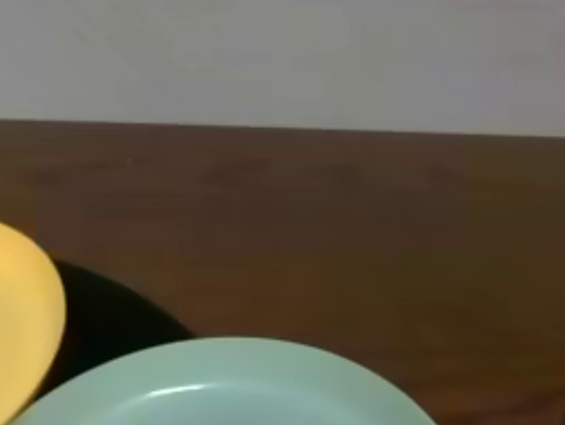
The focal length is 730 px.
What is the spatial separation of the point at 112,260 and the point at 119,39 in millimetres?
219

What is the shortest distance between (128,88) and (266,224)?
0.631 ft

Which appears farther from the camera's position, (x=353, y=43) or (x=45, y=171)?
(x=353, y=43)

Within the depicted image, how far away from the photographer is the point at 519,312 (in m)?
0.42

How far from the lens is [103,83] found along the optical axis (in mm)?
584

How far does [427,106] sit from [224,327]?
324mm

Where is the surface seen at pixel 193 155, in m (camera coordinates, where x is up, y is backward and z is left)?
(0.045, -0.564, 0.071)

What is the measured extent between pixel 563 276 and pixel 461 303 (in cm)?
7.7

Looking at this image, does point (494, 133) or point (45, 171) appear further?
point (494, 133)

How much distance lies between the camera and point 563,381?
0.38m

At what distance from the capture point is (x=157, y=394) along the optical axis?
0.30 metres

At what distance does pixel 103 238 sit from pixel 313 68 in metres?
0.24

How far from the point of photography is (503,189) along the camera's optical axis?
1.834 ft

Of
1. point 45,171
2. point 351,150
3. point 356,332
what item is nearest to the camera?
point 356,332

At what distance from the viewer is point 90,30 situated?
0.56 m

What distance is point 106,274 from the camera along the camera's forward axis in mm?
415

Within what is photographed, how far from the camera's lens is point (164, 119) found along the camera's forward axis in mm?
606

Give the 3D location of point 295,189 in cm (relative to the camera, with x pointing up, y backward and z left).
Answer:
(1.7, -53.0, -0.8)

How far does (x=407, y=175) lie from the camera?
56.4 cm

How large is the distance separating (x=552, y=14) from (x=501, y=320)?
299 mm

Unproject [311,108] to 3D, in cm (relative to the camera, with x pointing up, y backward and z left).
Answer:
(8.7, -61.7, -2.2)

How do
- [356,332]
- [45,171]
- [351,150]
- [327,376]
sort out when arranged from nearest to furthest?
[327,376], [356,332], [45,171], [351,150]

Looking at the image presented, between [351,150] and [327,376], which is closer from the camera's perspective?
[327,376]
